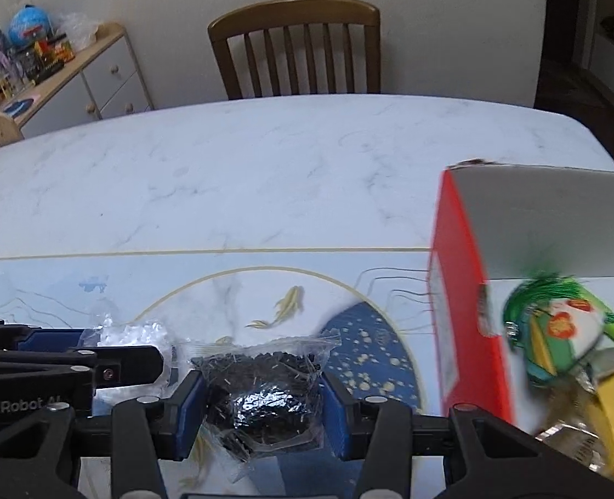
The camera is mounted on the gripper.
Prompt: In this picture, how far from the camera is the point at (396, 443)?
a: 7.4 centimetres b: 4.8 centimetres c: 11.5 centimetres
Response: a

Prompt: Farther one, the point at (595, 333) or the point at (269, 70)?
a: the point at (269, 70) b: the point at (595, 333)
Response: a

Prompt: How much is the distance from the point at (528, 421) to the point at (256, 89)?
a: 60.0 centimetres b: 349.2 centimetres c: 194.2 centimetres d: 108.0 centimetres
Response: d

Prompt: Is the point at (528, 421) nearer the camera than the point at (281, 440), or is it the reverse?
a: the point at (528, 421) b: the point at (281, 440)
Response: b

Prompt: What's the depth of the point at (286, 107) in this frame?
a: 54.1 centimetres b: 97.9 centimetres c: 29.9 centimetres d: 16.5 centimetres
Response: a

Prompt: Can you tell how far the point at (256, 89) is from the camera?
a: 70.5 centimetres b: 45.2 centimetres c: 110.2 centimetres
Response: c

